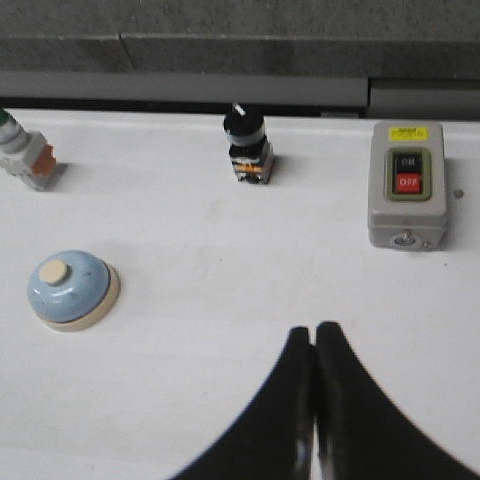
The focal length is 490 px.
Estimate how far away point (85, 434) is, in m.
0.338
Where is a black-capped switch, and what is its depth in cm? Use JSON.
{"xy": [247, 143], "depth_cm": 41.1}
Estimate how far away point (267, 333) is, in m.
0.372
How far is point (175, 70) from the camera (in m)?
0.462
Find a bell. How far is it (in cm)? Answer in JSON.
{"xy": [73, 290], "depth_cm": 36.5}
